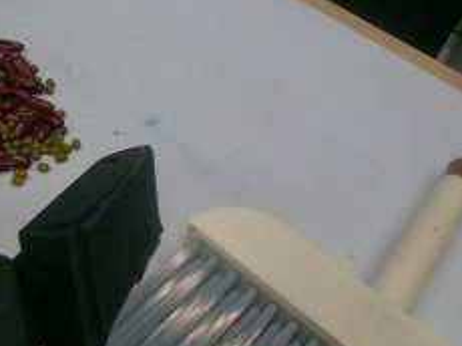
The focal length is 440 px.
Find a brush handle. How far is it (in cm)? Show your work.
Pixel: (400, 278)
Opposite edges: (412, 220), (448, 242)
Size in the image = √((448 − 412)² + (242 − 220)²) = 42 px
True size ≈ 2.1 cm
Distance from the camera = focal length × true size ÷ size in the image = 440 × 2.1 ÷ 42 = 22.0 cm
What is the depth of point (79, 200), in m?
0.071
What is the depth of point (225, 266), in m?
0.190
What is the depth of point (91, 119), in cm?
23.0
